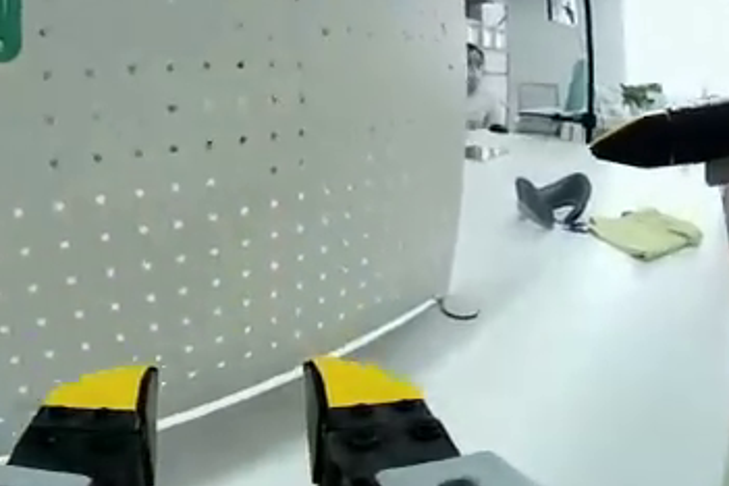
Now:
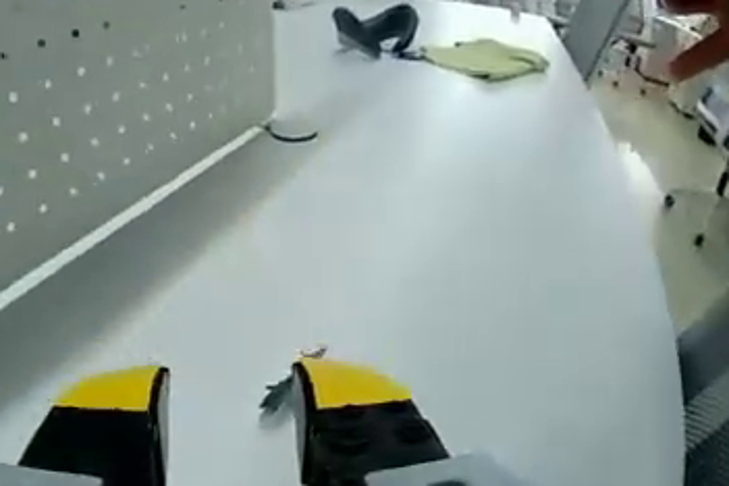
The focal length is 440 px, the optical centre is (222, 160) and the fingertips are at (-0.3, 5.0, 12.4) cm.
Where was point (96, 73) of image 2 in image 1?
[283, 238]
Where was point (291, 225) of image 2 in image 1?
[439, 396]
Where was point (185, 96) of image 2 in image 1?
[361, 260]
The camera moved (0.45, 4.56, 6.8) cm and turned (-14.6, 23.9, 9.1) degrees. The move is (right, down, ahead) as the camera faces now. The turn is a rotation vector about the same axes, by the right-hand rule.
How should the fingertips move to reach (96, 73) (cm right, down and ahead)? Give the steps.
Same point in image 1: (283, 238)
Lens distortion: too large to triangulate
Depth ≈ 28.2 cm
Right of the camera ≈ -8.4 cm
Down from the camera ≈ -5.8 cm
From the fingertips = (right, down, depth) − fingertips = (-8.4, -5.8, 28.2) − (-0.3, 5.0, 12.4) = (-8.1, -10.8, 15.8) cm
Would closing now pinch that exact spot? no
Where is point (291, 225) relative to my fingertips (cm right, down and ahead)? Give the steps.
Same point in image 1: (439, 396)
Lens distortion: too large to triangulate
Depth ≈ 32.1 cm
Right of the camera = (x − centre x) × depth / focal length = (291 − 222) × 32.1 / 440 = 5.0 cm
Down from the camera = (y − centre y) × depth / focal length = (225 − 160) × 32.1 / 440 = 4.7 cm
From the fingertips = (right, down, depth) − fingertips = (5.0, 4.7, 32.1) − (-0.3, 5.0, 12.4) = (5.3, -0.3, 19.7) cm
Would closing now pinch that exact spot? no
